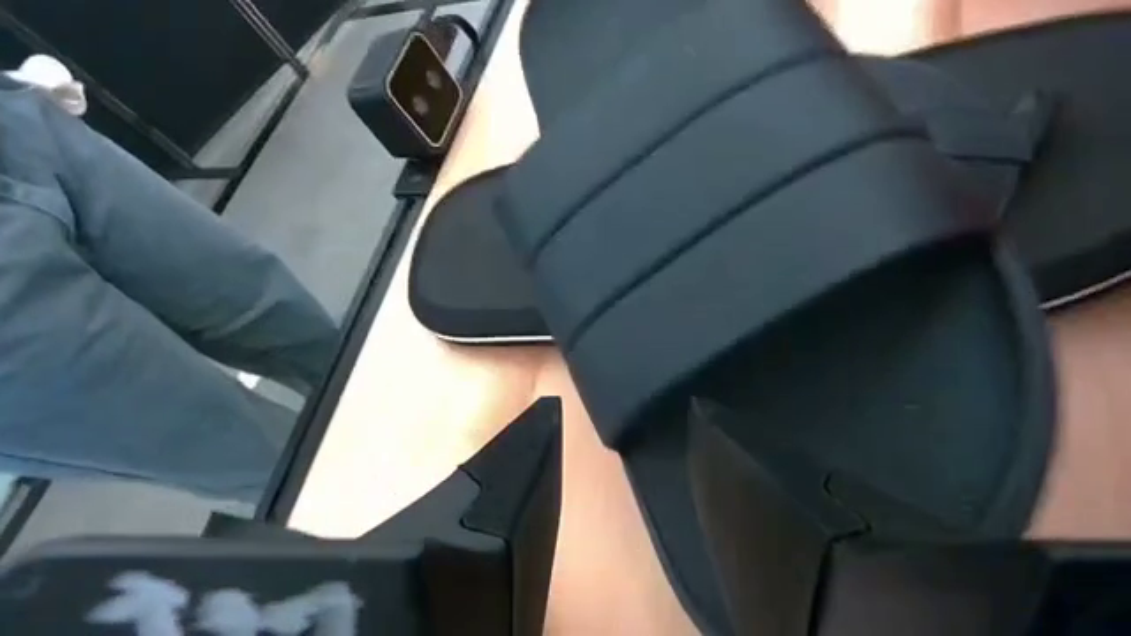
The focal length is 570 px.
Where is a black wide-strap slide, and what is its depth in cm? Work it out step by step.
Pixel: (796, 285)
Edge pixels: (586, 403), (990, 207)
Size in the image = √((990 − 586)² + (403 − 207)²) = 449 px
Physical size ≈ 8.4 cm
Depth = focal length × physical size / size in the image = 570 × 8.4 / 449 = 10.7 cm
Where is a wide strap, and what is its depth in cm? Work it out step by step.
Pixel: (736, 182)
Edge pixels: (538, 297), (883, 97)
Size in the image = √((883 − 538)² + (297 − 97)²) = 399 px
Physical size ≈ 7.9 cm
Depth = focal length × physical size / size in the image = 570 × 7.9 / 399 = 11.3 cm
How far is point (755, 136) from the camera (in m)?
0.11
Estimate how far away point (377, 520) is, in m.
0.21
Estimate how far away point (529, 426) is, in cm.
8.9
